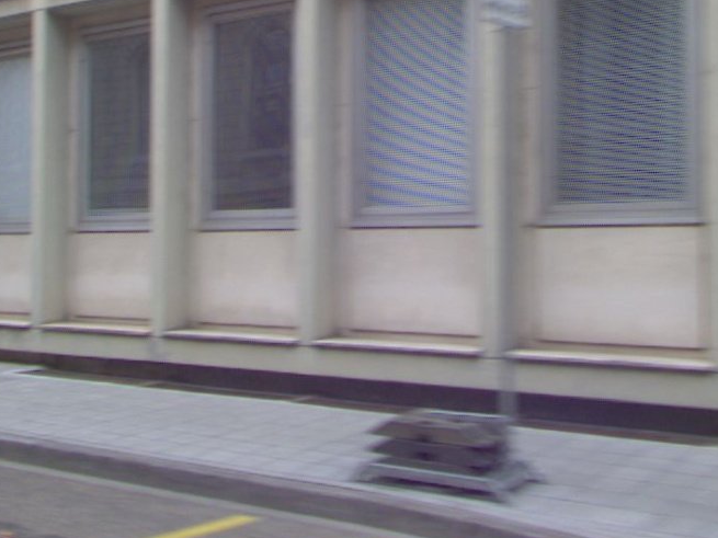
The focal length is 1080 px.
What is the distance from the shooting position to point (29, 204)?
42.8 ft

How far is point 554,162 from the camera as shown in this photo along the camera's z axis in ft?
29.2

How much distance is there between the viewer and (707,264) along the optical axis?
8.18 meters

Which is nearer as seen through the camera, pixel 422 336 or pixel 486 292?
pixel 486 292

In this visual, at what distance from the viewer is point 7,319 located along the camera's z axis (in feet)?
42.6

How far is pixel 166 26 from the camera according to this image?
436 inches

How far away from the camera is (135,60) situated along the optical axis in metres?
13.4

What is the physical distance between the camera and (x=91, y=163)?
12.4 m

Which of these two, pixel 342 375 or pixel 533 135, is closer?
pixel 533 135

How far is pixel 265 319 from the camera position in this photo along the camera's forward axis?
35.2 feet

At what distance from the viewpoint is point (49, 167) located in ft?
40.2

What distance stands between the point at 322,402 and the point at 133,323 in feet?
10.0

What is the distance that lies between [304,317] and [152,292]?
213 centimetres

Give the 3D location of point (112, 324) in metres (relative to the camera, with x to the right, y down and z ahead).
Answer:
(-2.72, 0.59, 11.96)

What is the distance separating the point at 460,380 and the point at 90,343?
464cm

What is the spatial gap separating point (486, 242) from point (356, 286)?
1.65 m

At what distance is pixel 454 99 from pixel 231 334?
326 cm

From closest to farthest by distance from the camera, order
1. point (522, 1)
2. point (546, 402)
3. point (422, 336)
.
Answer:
point (522, 1) → point (546, 402) → point (422, 336)

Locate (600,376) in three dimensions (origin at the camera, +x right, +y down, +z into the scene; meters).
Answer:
(1.87, 0.79, 8.34)

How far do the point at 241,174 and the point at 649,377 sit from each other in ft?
17.8

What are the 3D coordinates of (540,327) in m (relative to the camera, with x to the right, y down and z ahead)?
(1.53, 0.47, 9.01)

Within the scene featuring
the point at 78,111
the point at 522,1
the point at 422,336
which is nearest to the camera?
the point at 522,1

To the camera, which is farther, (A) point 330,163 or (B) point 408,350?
(A) point 330,163
